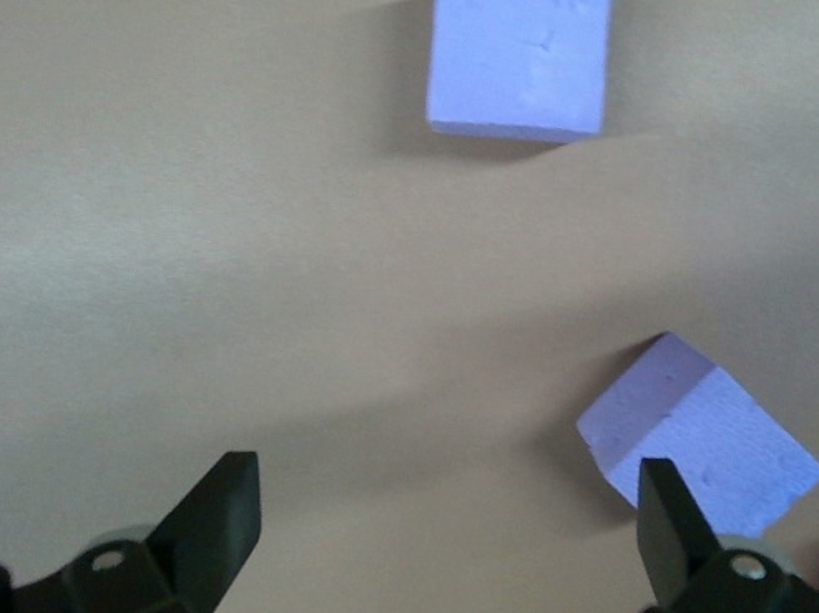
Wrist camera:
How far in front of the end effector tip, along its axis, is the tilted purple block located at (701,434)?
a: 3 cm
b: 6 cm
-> b
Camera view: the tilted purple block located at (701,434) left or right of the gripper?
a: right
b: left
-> a
